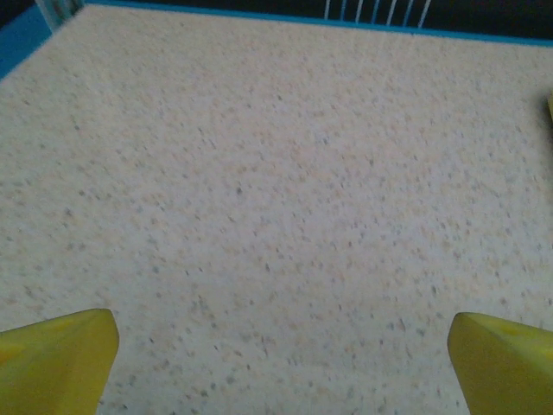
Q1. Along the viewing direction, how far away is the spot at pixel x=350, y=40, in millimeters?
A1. About 346 millimeters from the camera.

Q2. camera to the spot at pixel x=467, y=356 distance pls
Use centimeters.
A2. 8.5 centimeters from the camera.

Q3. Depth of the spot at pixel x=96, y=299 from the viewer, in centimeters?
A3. The spot at pixel x=96, y=299 sits about 16.8 centimeters away.

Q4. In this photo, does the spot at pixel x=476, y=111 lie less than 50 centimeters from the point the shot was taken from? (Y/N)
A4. Y

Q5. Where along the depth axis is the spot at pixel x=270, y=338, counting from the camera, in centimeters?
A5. 16.0 centimeters, roughly.

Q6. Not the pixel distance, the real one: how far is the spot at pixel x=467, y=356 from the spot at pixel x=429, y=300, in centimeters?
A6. About 9.5 centimeters, straight-line.

